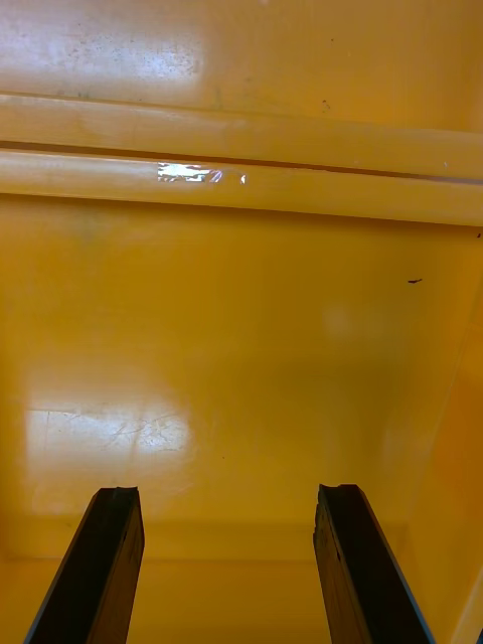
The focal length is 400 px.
How far are pixel column 266, row 601 and pixel column 442, row 388 from each other in millimeters? Reply in plain English.
Answer:
About 194 millimeters, straight-line.
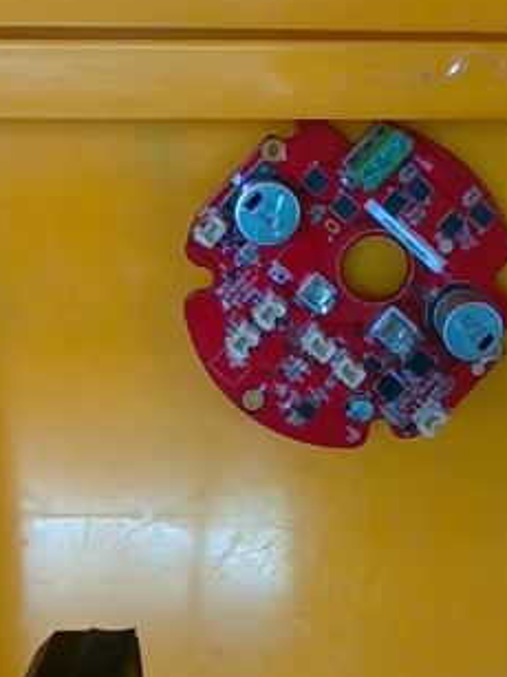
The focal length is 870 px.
How far are pixel column 470, row 323 and pixel column 349, row 645 from each other in millimeters? Reply in plain English.
Answer:
About 133 millimeters, straight-line.
